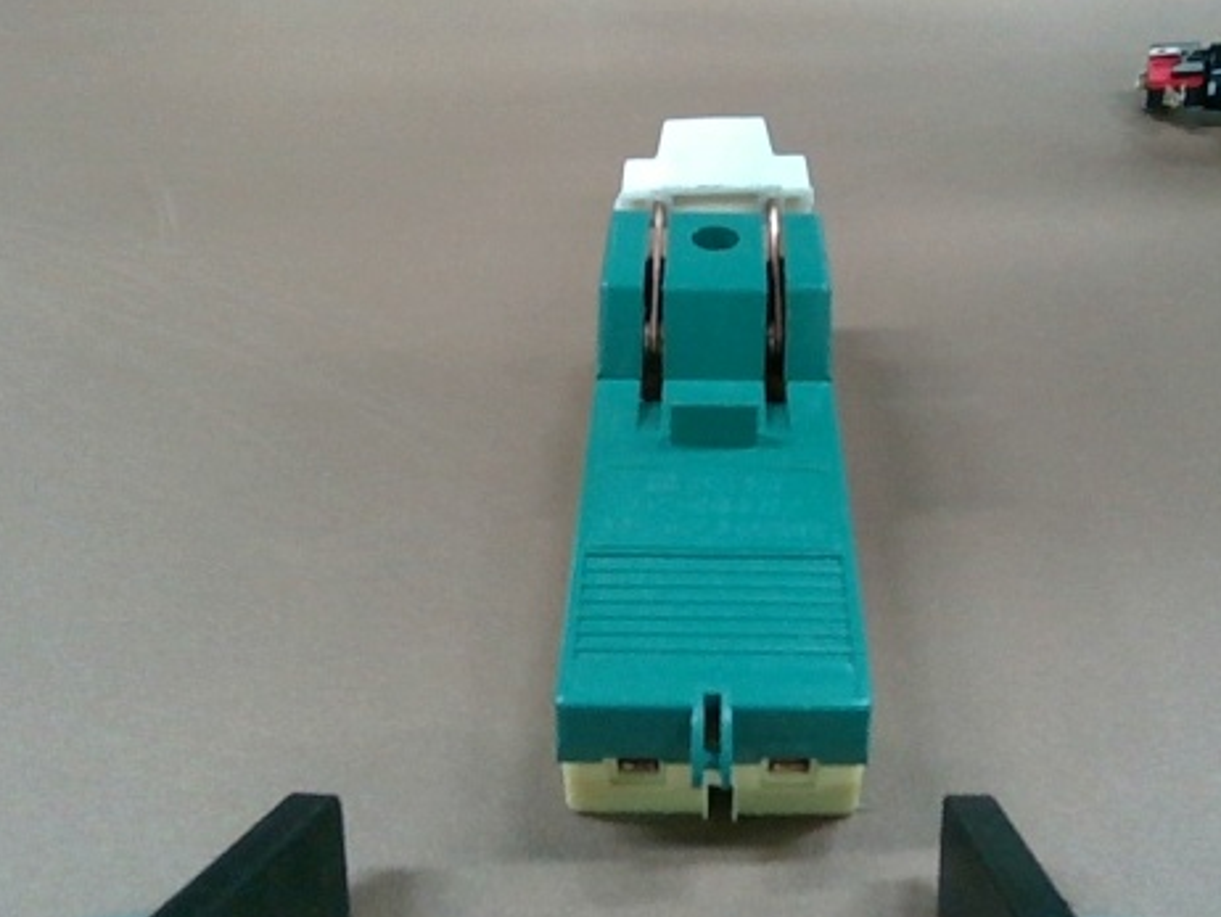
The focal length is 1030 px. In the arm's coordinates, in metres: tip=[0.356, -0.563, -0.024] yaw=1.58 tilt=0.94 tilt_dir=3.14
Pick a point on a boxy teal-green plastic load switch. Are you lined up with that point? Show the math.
Boxy teal-green plastic load switch: at (712, 675)
Where the gripper would land if lowered vertically: (641, 850)
Offset right in the image ≈ 0.011 m
Offset up in the image ≈ 0.004 m
Image right, in the arm's axes = (cos(yaw), sin(yaw)) = (cos(1.58), sin(1.58)) = (-0.009, 1.000)
Image up, in the arm's axes = (-sin(yaw), cos(yaw)) = (-1.000, -0.009)
Move = offset right × image right + offset up × image up = 0.011 × (-0.009, 1.000) + 0.004 × (-1.000, -0.009) = (-0.004, 0.011) m
Target = tip + move = (0.356, -0.563) + (-0.004, 0.011) = (0.352, -0.552) m
Length of the move = √((-0.004)² + 0.011²) = 0.012 m
Lined up (within 0.02 m)? 0.012 < 0.02, so yes
